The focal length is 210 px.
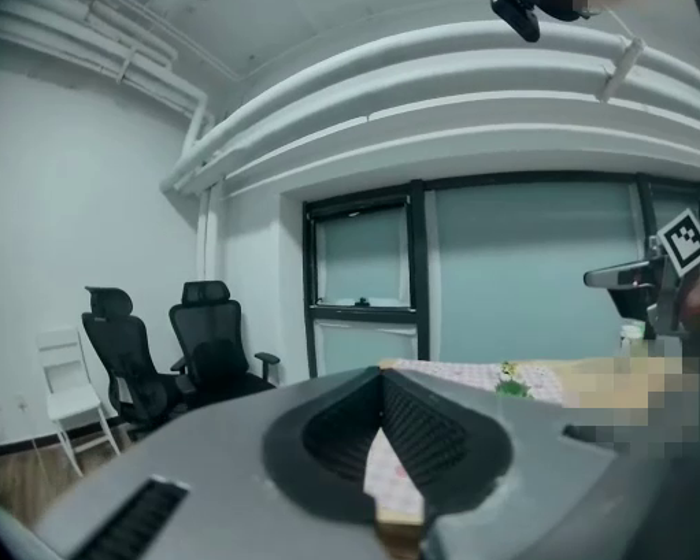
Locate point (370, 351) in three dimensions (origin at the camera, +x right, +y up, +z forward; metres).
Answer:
(0.147, -0.542, 1.526)

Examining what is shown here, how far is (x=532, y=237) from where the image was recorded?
3.215ft

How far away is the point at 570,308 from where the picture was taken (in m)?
0.87

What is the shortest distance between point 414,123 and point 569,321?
5.145 ft

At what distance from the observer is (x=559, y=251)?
895mm

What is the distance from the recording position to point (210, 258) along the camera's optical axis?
62.49 inches

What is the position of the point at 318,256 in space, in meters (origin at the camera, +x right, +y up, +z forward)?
(-0.261, 0.190, 1.700)

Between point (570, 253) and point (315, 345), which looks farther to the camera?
point (315, 345)

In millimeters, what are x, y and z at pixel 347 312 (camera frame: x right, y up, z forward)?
(-23, -245, 1537)

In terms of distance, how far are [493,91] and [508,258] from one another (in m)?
0.95

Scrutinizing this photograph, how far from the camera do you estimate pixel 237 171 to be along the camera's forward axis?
4.913 feet

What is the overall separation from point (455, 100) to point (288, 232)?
1363 mm

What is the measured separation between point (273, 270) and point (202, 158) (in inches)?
36.41

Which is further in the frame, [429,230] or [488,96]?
[429,230]

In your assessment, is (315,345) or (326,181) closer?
(326,181)

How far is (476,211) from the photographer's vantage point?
1.14 metres

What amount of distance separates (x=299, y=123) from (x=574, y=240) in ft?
5.92

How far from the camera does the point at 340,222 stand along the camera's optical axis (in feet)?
5.29

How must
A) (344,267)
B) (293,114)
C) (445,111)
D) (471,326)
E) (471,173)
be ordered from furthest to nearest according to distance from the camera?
(344,267), (471,326), (471,173), (293,114), (445,111)

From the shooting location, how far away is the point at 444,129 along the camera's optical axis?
89.6cm

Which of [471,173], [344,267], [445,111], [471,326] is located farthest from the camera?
[344,267]

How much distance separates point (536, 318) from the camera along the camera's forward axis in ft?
3.25

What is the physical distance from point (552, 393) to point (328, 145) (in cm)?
167.8
